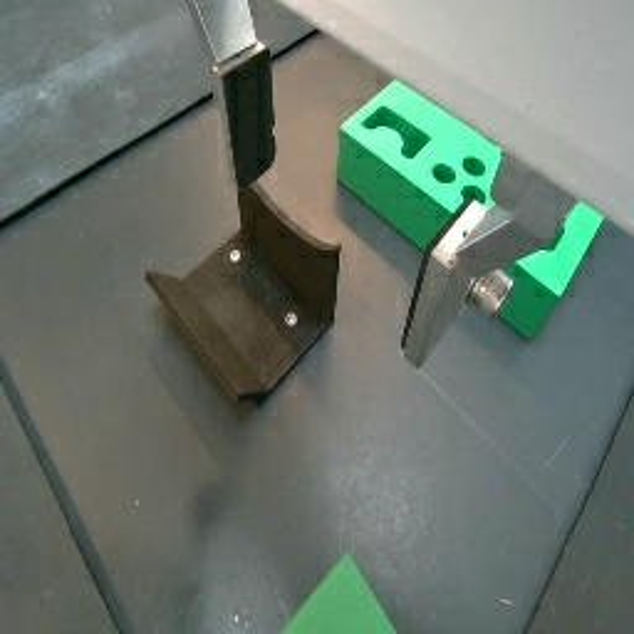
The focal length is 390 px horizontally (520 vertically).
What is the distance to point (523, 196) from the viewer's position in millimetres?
87

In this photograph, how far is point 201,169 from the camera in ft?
1.41

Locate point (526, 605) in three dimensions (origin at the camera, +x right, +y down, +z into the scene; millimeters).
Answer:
(141, 141, 248)

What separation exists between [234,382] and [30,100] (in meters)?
0.33

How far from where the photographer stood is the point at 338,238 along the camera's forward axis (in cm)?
38.7

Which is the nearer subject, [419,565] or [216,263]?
[419,565]

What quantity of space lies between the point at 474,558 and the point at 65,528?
0.27 metres

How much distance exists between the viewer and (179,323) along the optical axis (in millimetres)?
297

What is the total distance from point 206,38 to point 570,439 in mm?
325

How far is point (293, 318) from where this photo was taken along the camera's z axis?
0.33 m

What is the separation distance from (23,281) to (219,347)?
8.20 inches

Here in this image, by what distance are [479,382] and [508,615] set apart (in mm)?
127

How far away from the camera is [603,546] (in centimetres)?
24.4

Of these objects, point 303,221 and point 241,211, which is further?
point 303,221

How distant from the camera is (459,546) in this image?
26.4 centimetres

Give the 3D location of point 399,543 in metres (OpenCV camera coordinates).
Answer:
(0.062, 0.117, 0.264)

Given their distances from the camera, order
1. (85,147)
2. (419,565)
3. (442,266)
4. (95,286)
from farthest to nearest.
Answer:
1. (85,147)
2. (95,286)
3. (419,565)
4. (442,266)

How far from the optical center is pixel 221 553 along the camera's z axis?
0.849ft

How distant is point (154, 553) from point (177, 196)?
0.27 m

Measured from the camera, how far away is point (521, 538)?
26.6cm

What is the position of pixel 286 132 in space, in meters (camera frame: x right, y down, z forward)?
(-0.028, -0.166, 0.462)

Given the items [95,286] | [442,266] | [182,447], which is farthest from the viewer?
[95,286]

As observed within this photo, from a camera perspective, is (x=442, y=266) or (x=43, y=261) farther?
(x=43, y=261)
